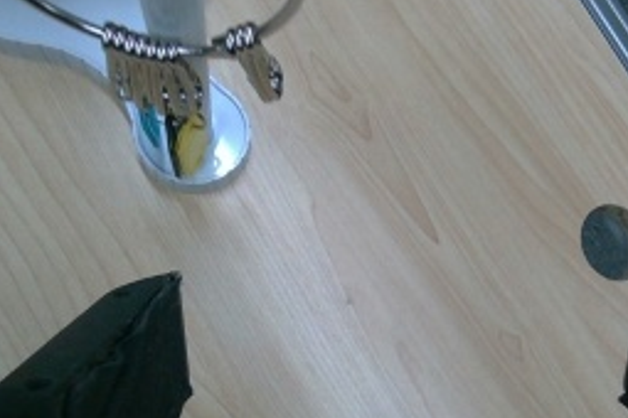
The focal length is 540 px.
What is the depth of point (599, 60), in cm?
36.0
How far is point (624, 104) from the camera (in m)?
0.360
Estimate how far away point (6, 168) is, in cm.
26.0
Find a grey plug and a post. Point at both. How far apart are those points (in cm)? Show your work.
Grey plug: at (614, 239), depth: about 34.2 cm
Post: at (171, 1), depth: about 16.6 cm
Gap across the image: about 23.2 cm
Depth gap = 34.2 - 16.6 = 17.6 cm
Straight-line distance = sqrt(gap across the image^2 + depth gap^2) = sqrt(23.2^2 + 17.6^2) = 29.1 cm
